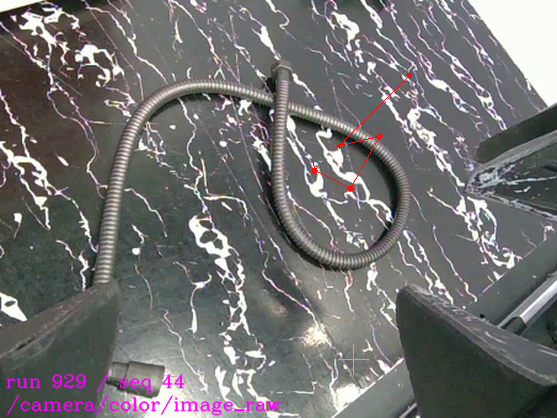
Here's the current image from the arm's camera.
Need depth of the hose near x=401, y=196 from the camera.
507 millimetres.
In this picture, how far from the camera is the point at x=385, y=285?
461 millimetres.
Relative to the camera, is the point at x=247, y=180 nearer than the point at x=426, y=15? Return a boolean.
True
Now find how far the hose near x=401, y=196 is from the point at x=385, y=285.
102 millimetres.
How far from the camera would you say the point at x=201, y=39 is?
496 millimetres.
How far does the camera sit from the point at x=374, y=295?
451 millimetres.
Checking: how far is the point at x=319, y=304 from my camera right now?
423 millimetres.
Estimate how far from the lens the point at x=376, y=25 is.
624 millimetres.
